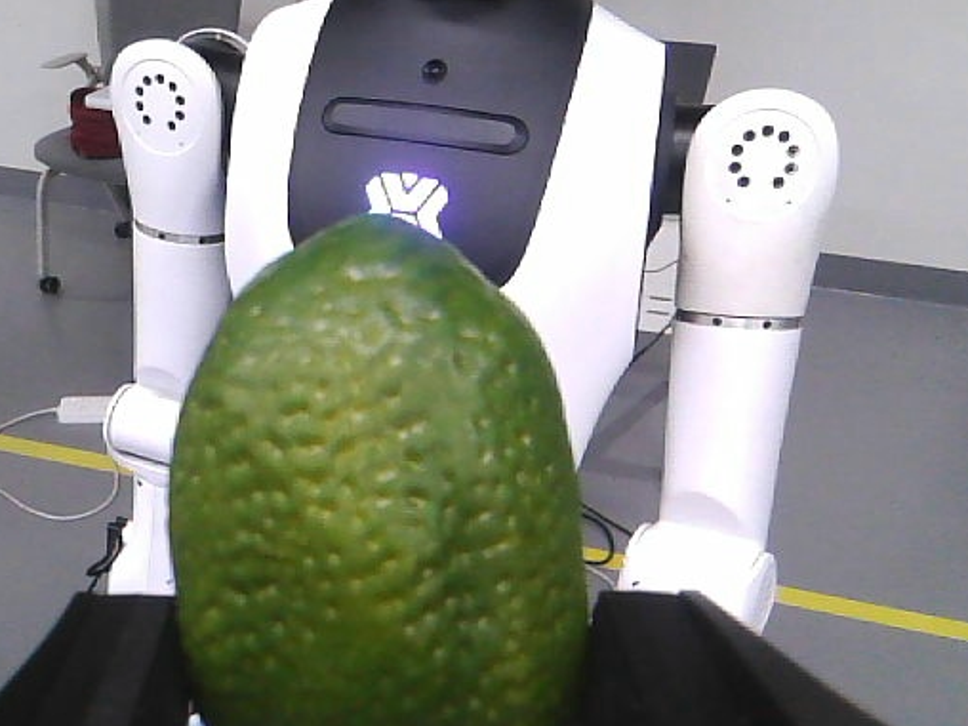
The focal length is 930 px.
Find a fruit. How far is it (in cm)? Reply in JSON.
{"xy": [376, 528], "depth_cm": 10.3}
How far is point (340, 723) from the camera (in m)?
0.11
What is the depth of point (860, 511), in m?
2.26
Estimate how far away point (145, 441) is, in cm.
86.1
